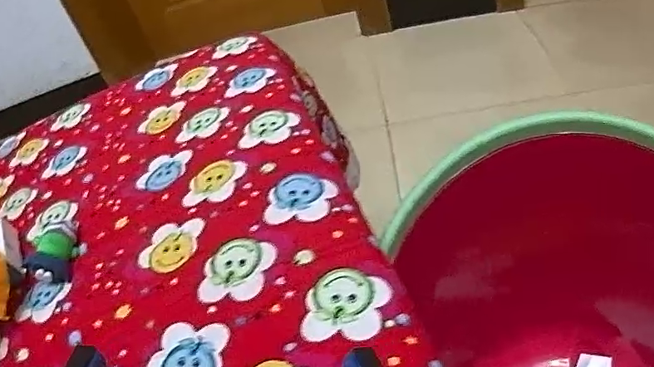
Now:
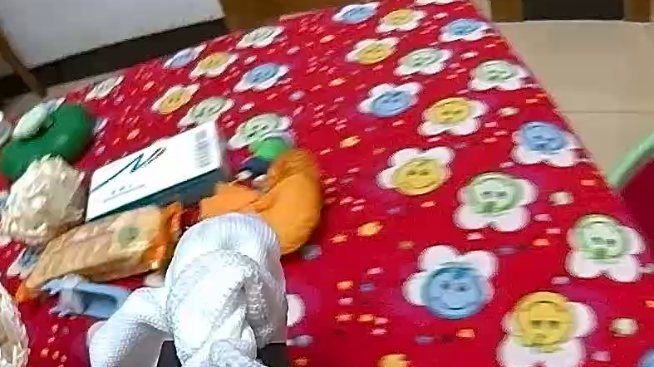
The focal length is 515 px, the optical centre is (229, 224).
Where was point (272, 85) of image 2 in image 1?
[70, 170]
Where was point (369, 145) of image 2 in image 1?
[136, 224]
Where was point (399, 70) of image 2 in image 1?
[179, 137]
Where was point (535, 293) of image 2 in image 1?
[263, 362]
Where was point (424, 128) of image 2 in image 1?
[186, 199]
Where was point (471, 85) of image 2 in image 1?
[240, 143]
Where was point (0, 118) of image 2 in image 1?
out of view
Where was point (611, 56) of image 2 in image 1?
[484, 50]
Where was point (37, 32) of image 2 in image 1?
out of view
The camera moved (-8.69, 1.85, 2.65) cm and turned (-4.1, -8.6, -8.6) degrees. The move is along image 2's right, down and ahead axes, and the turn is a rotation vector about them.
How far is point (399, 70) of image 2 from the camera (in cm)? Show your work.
In image 1: (179, 137)
Lens distortion: too large to triangulate
Estimated depth ≈ 32.6 cm
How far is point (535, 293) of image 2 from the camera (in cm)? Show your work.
In image 1: (263, 362)
Lens distortion: too large to triangulate
Estimated depth ≈ 18.0 cm
